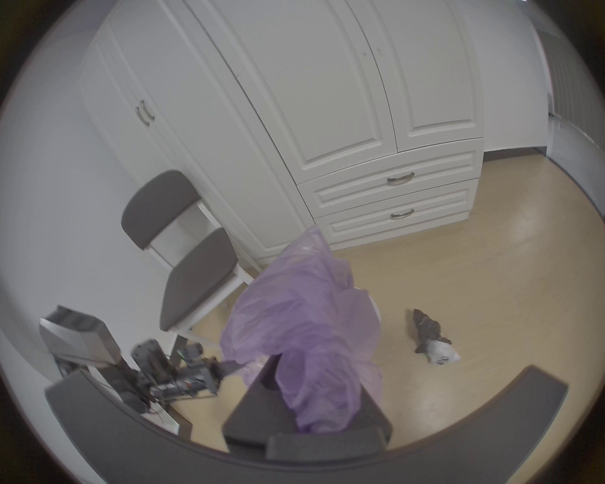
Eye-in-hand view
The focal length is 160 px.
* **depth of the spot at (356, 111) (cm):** 40.9
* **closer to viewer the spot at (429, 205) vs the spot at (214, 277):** spot at (214, 277)
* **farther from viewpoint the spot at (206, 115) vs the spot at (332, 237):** spot at (332, 237)
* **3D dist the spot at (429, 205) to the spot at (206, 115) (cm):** 96.4
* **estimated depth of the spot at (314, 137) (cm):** 48.7
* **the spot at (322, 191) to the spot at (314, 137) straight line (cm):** 21.1
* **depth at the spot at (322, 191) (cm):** 63.6
